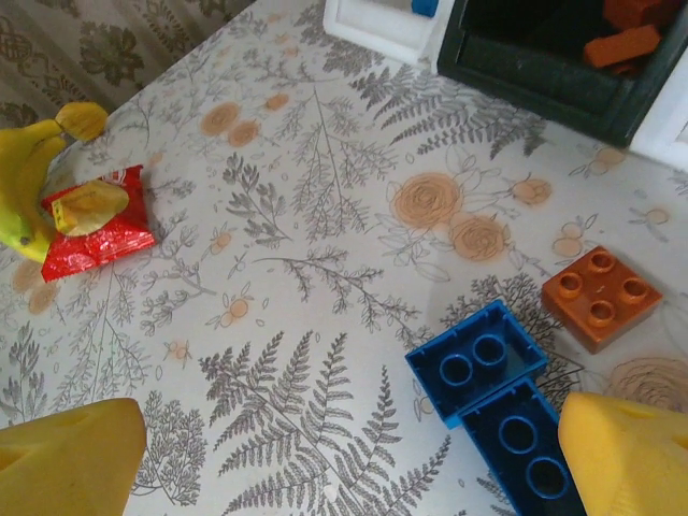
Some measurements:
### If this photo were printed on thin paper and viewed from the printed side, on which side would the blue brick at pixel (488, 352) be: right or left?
right

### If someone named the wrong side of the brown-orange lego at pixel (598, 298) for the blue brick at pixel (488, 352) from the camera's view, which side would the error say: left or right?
right

